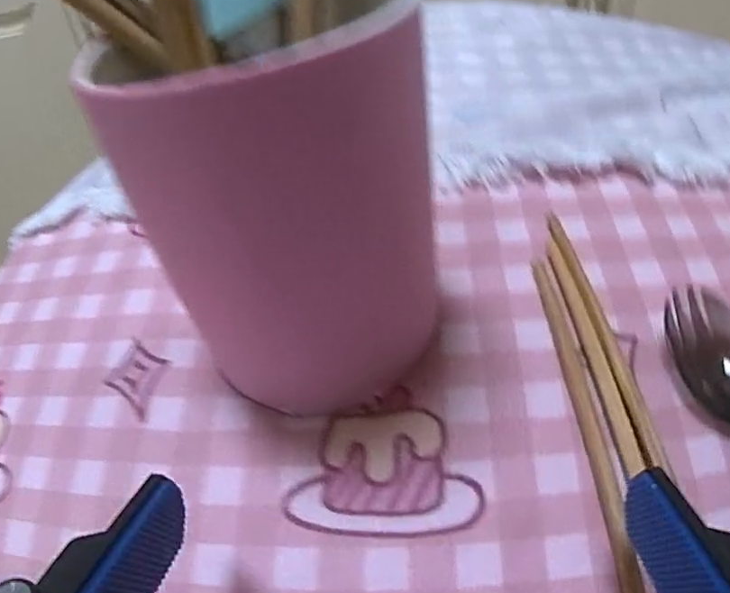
Operator: Which one is farther, camera-wise: point column 32, row 110 or point column 249, row 64?
1. point column 32, row 110 2. point column 249, row 64
Robot: 1
Operator: For this image, determine the depth of point column 670, row 236.
1. 0.107 m 2. 0.198 m 3. 0.031 m 4. 0.058 m
Robot: 2
Operator: Say how much deeper point column 36, row 313 sits than point column 411, row 13.
1. 0.111 m 2. 0.158 m
Robot: 1
Operator: What's the camera's distance to point column 552, row 302?
1. 0.116 m 2. 0.181 m
Robot: 2
Operator: What's the depth of point column 494, row 341 in this frame?
1. 0.804 m 2. 0.177 m 3. 0.377 m
Robot: 2
Operator: Estimate, in the real 3D scene, the distance from point column 249, row 64 to point column 36, row 313.
1. 0.390 m 2. 0.181 m
Robot: 2
